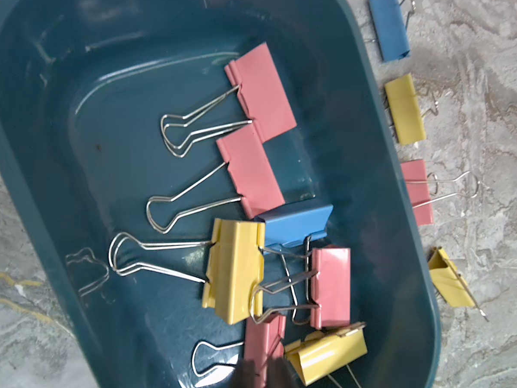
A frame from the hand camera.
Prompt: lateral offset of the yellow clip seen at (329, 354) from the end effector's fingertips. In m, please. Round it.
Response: Estimate: 0.04m right.

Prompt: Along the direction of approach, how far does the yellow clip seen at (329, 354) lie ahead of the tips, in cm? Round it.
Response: 6cm.

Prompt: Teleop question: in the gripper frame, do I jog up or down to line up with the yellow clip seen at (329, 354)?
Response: Move the gripper down.

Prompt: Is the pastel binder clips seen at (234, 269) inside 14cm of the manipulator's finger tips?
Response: yep

